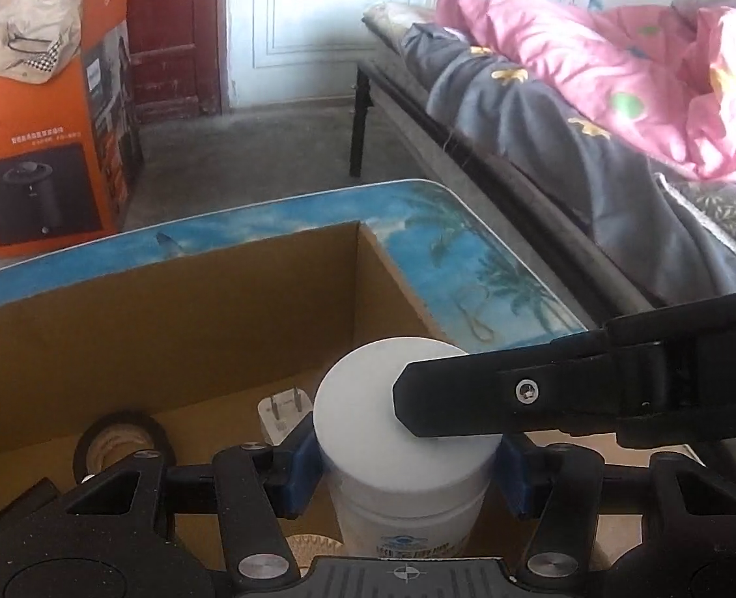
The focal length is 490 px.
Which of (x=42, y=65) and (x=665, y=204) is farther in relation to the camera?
(x=42, y=65)

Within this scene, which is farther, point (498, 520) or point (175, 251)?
point (175, 251)

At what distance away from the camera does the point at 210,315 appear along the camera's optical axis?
0.260 m

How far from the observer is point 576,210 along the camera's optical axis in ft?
1.570

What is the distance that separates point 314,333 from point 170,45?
1757 millimetres

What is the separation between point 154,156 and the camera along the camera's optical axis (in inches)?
60.61

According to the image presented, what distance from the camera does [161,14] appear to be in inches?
57.88

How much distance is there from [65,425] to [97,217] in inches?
41.34

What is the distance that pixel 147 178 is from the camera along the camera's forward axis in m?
1.426

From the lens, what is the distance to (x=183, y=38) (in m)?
1.566

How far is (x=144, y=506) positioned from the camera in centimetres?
7.4

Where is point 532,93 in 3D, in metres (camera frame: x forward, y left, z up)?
(0.610, -0.223, 0.288)

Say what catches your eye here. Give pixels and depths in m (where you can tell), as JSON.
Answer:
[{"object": "tape roll", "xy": [118, 445]}, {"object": "open cardboard box", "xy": [147, 298], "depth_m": 0.237}, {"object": "white plug adapter", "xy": [281, 419], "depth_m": 0.240}]

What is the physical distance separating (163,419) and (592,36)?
837mm

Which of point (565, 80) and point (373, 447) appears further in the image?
point (565, 80)

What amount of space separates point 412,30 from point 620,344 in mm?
951

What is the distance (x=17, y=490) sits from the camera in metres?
0.232

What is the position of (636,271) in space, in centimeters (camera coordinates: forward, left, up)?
(40.0, -24.5, 2.6)
